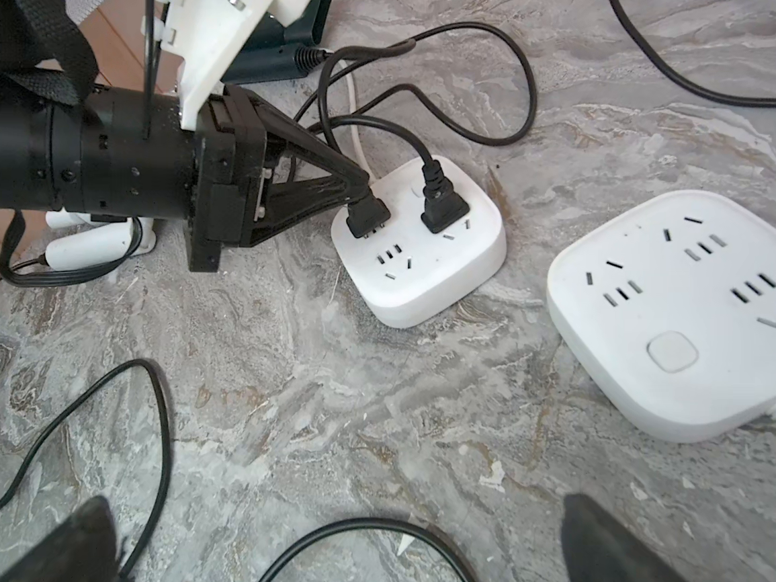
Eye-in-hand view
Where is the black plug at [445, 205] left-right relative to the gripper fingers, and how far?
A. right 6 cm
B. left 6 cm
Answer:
A
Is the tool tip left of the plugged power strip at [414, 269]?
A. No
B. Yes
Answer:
B
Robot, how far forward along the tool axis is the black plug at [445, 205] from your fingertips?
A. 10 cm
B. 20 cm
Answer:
B
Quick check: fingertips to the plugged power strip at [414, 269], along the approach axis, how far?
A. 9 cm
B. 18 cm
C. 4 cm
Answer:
B
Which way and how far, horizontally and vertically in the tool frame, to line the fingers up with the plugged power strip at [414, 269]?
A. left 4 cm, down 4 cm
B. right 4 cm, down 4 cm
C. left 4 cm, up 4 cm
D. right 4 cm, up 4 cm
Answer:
B
